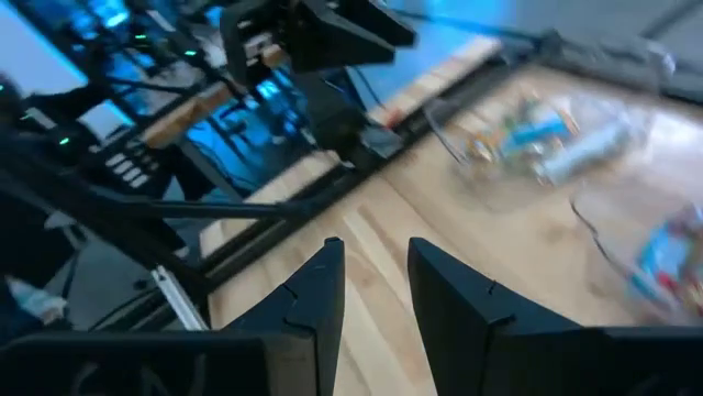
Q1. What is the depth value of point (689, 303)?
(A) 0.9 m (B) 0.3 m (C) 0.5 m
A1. B

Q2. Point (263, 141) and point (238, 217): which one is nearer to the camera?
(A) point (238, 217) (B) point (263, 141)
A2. A

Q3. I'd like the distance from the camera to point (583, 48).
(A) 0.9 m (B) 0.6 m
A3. B

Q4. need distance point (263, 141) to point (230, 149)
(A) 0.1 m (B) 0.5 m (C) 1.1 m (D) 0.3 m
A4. D

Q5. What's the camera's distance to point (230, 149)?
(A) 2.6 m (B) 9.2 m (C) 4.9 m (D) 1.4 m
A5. A

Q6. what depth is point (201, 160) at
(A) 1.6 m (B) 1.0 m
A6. A

